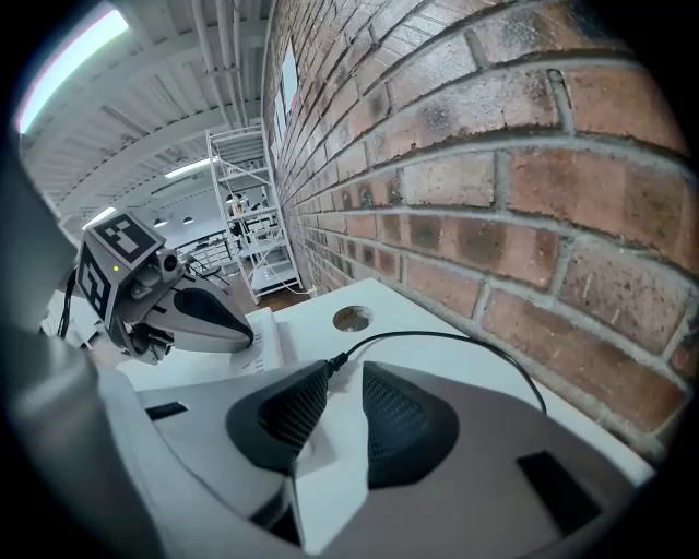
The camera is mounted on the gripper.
<question>Tell me how much more distant the surface at (x=215, y=252) is than the surface at (x=360, y=356). Give it in cm.</question>
<answer>312.6 centimetres</answer>
<question>Would the surface at (x=438, y=359) be farther from the viewpoint than the surface at (x=380, y=156)? Write 1 for yes and 0 for no.</question>
<answer>0</answer>
<question>Tell me whether the surface at (x=281, y=251) is closer to the camera than the surface at (x=248, y=306). Write 1 for yes and 0 for no.</question>
<answer>0</answer>
<question>What's the z-distance of the surface at (x=289, y=358) from the camera (cm)?</question>
<answer>17.7 centimetres</answer>
